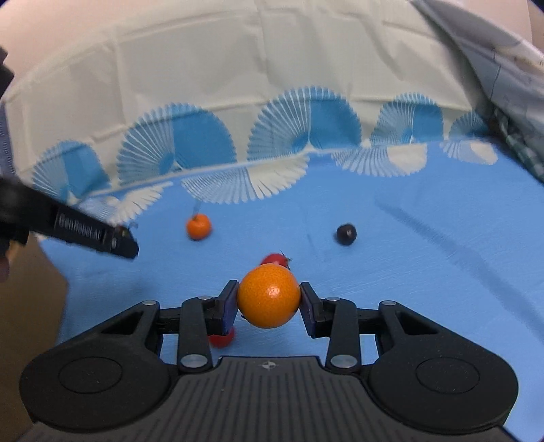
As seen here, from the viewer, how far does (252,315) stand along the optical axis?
0.395 feet

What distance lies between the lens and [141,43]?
38.9 cm

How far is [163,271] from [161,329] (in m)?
0.267

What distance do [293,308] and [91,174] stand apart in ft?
1.911

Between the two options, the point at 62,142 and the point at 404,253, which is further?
the point at 62,142

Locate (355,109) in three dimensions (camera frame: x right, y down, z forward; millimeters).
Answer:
(197, -271, 518)

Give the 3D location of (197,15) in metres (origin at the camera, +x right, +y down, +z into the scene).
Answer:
(-0.154, -0.456, 0.386)

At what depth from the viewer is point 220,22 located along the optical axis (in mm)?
403

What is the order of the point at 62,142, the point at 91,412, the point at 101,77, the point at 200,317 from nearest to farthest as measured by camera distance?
the point at 91,412 → the point at 200,317 → the point at 101,77 → the point at 62,142

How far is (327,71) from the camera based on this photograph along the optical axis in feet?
1.569

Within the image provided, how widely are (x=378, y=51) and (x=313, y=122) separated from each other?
10.29 inches

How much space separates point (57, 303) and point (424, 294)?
1.653 feet

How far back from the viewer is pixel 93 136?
1.473 ft

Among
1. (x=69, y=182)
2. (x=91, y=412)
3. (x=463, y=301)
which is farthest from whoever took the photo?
(x=69, y=182)

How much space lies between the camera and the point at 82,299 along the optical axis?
0.978ft

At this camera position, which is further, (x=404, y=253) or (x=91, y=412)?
(x=404, y=253)

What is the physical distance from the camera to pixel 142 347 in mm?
59

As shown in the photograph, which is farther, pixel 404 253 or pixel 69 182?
pixel 69 182

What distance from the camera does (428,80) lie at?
19.61 inches

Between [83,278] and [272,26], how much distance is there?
613 millimetres

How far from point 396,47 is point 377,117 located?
21.2cm

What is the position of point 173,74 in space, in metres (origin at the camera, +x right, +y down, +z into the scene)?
(-0.202, -0.321, 0.437)

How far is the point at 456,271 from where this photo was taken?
0.254 m
